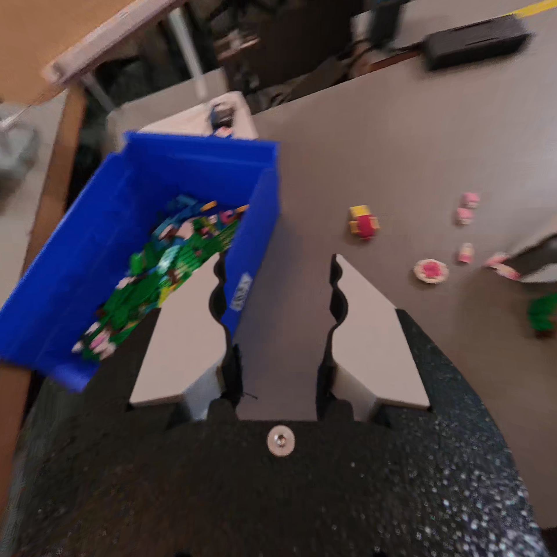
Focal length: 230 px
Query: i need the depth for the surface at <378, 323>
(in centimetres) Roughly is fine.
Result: 8 cm
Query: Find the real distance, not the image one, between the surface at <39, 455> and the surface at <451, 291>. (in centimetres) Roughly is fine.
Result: 62 cm
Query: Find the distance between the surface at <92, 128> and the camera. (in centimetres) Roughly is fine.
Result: 51 cm
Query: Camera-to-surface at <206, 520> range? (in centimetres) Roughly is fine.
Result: 4 cm
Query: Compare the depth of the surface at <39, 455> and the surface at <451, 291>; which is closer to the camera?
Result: The surface at <451, 291>
